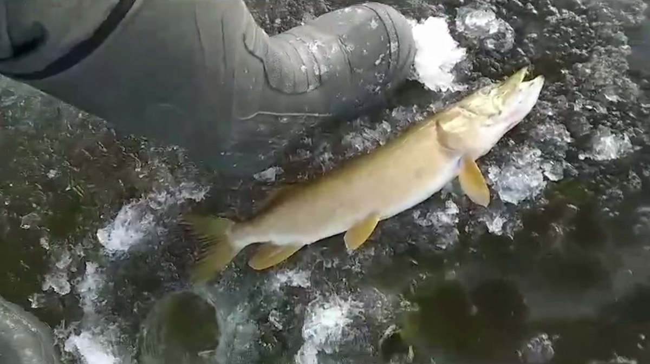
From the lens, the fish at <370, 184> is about 1.34 metres away.
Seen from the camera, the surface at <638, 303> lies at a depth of 1.47 metres.
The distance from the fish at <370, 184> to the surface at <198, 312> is 0.39 metres.
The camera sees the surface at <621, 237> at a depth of 1.49 metres.
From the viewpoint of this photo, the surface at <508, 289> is 1.50 metres away.
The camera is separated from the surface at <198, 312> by 1.56 metres.
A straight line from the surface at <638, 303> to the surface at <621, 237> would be 0.10 metres long.
